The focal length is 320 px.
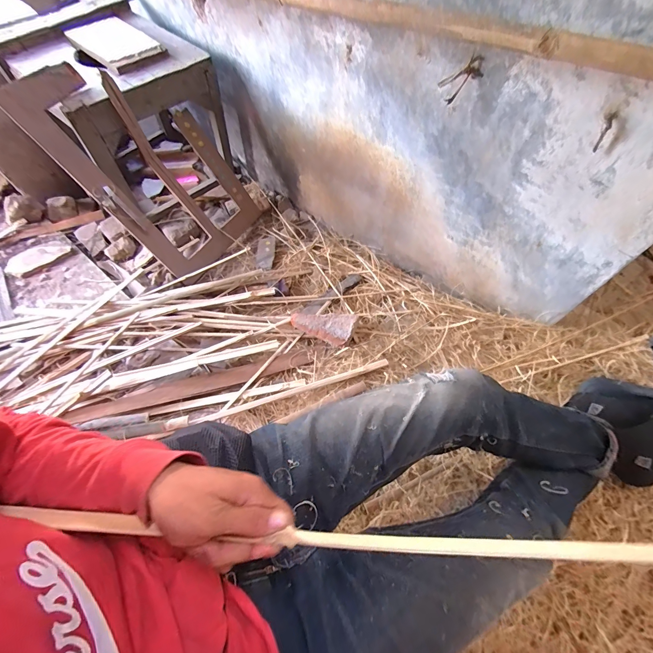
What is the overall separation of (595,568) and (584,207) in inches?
27.26

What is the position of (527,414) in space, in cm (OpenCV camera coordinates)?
(36.3, 15.8, 58.3)

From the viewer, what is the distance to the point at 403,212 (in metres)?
0.917

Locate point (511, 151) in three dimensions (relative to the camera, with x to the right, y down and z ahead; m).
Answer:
(0.366, -0.346, 0.638)

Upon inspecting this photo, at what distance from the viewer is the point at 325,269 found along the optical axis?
3.502 feet

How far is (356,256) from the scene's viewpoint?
1067mm

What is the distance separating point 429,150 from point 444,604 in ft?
2.738

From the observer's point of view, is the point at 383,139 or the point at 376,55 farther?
the point at 383,139

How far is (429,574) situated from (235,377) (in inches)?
23.89

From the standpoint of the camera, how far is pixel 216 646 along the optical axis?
31.4 centimetres

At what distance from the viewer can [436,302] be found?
94.3 centimetres

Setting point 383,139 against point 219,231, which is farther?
point 219,231

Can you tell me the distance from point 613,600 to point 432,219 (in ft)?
2.890

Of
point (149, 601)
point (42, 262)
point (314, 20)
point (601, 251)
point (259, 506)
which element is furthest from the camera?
point (42, 262)

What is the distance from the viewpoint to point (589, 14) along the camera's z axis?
1.502 feet

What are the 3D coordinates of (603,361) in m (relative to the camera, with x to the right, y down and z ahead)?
(0.697, 0.086, 0.813)

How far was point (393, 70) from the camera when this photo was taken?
675 millimetres

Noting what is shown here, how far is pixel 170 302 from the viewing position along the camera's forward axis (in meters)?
0.954

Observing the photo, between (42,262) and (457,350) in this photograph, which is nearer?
(457,350)

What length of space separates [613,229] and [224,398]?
916 millimetres

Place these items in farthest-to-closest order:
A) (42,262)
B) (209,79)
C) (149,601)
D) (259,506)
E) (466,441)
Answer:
1. (42,262)
2. (209,79)
3. (466,441)
4. (149,601)
5. (259,506)

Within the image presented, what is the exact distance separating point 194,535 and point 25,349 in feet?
3.105

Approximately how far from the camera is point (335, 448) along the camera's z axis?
0.469 metres
